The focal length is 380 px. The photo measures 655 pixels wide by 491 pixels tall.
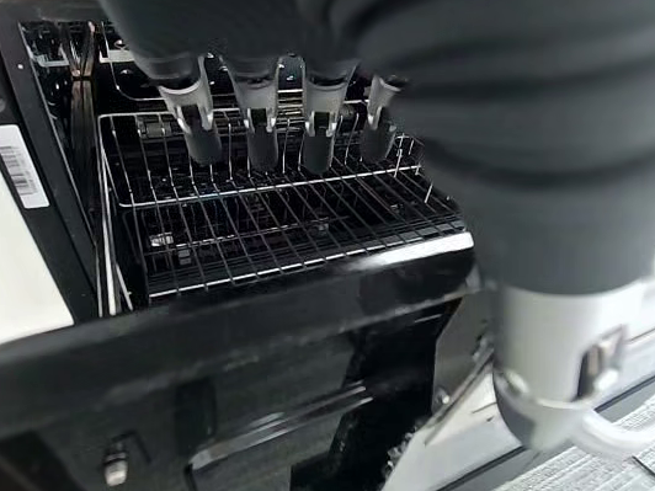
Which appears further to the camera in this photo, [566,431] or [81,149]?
[81,149]

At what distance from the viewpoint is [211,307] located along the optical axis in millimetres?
75

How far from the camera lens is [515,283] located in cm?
6.7

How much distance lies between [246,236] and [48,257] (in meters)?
0.160

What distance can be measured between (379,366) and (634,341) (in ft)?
0.501

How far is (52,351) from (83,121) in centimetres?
26.8

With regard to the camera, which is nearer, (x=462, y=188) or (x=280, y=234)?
(x=462, y=188)

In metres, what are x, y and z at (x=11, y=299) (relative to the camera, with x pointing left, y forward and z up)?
(0.244, 0.289, -0.042)

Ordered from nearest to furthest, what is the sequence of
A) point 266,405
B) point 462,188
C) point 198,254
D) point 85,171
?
point 462,188 → point 266,405 → point 85,171 → point 198,254

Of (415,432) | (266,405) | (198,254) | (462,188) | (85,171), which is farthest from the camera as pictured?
(198,254)

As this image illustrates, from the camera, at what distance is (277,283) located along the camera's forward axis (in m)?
0.081

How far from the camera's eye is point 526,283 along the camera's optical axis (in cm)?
6.5

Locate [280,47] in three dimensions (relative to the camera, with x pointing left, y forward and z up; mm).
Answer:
(9, 75, 38)

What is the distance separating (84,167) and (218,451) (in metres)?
0.256

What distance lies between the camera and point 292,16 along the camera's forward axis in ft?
0.213

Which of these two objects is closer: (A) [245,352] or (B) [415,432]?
(A) [245,352]

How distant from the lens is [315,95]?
150 millimetres

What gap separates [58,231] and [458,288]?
29.3 cm

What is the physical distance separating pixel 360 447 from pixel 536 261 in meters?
0.100

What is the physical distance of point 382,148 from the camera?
16.6 centimetres

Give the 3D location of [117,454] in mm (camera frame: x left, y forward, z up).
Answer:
(44, 78, -44)

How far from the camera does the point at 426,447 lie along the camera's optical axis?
14.7 cm

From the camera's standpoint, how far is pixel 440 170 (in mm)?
65
